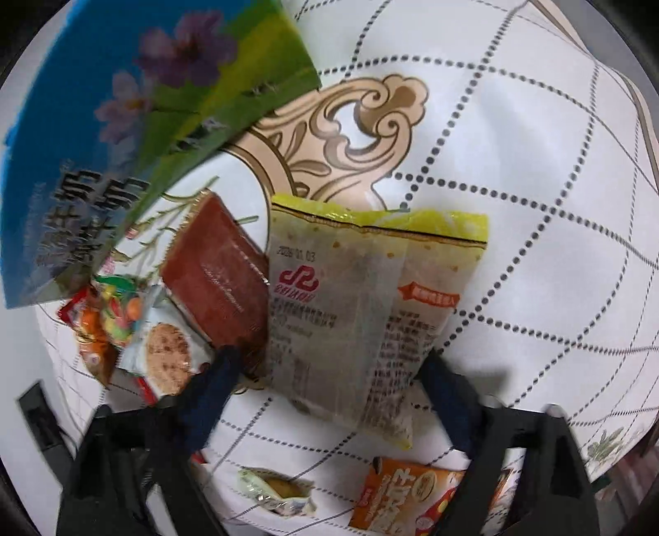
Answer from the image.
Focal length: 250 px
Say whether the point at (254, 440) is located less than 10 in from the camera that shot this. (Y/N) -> Y
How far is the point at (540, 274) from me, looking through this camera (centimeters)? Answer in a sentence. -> Relative to the camera, the point at (540, 274) sits at a depth of 8.4 cm.
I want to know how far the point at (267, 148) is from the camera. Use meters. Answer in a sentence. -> From the lens, the point at (267, 148) is about 0.120 m away.
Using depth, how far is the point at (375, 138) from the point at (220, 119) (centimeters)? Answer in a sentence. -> The segment joining the point at (375, 138) and the point at (220, 119) has a length of 7.4 cm.
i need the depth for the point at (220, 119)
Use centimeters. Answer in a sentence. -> Relative to the camera, the point at (220, 119) sits at a depth of 9.6 cm.
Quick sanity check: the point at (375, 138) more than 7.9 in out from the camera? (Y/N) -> N
